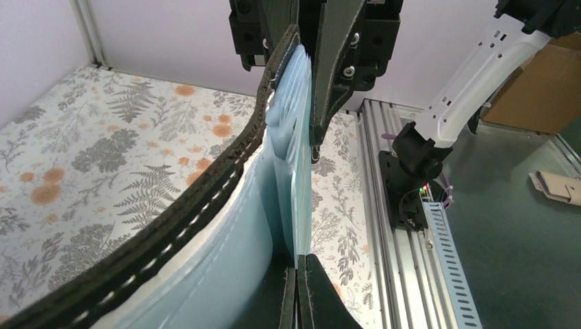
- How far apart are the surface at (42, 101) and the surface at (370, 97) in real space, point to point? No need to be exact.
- around 78 centimetres
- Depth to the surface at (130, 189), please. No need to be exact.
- around 51 centimetres
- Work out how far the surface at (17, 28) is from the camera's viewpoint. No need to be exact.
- around 56 centimetres
